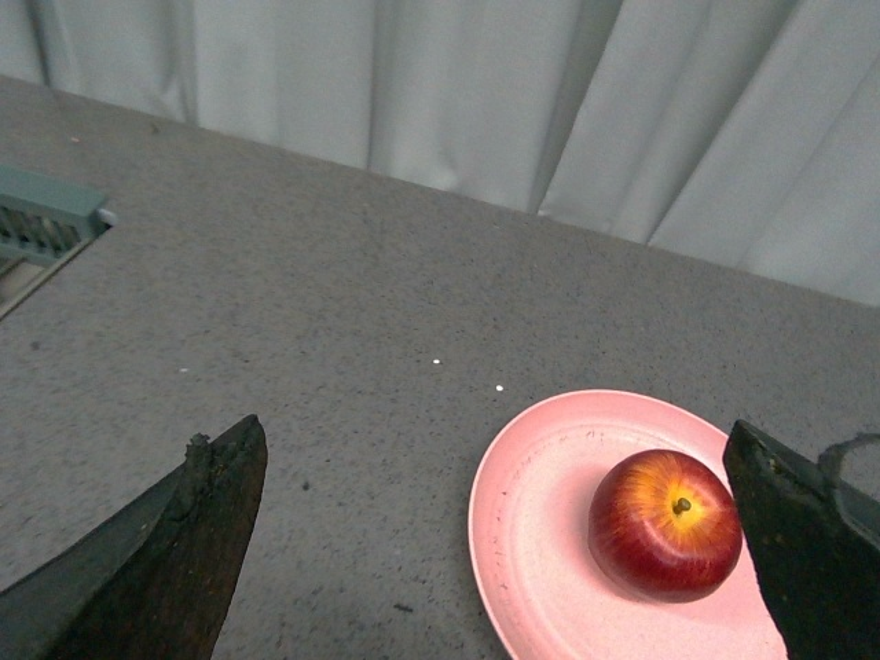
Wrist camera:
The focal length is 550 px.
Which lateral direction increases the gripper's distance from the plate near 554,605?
Left
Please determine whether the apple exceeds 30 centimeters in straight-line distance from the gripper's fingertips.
No
